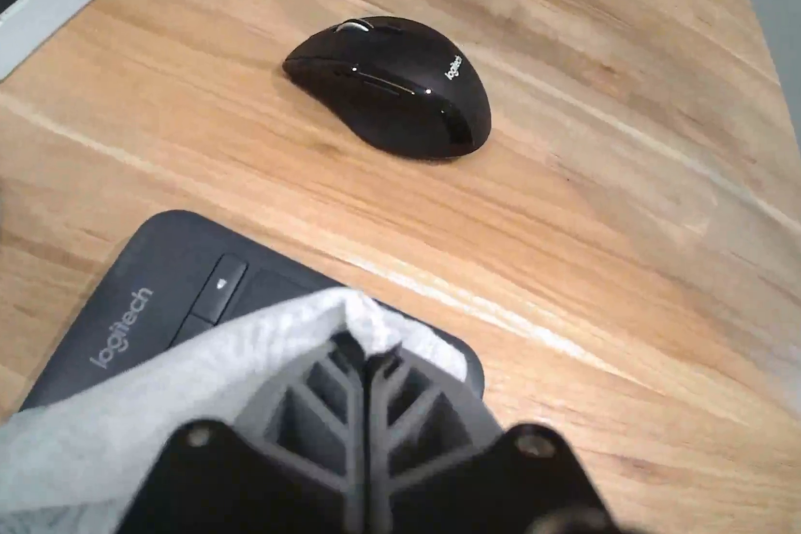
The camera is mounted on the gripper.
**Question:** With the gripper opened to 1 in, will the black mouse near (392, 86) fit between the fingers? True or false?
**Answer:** False.

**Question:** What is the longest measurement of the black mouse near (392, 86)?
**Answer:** I'd put the black mouse near (392, 86) at 9.5 cm.

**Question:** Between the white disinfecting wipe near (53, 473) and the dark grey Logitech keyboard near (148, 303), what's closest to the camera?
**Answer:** The white disinfecting wipe is closer to the camera.

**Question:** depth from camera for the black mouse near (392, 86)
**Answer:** I'd estimate 20.6 cm.

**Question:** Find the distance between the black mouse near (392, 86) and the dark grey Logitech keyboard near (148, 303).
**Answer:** roughly 13.2 cm

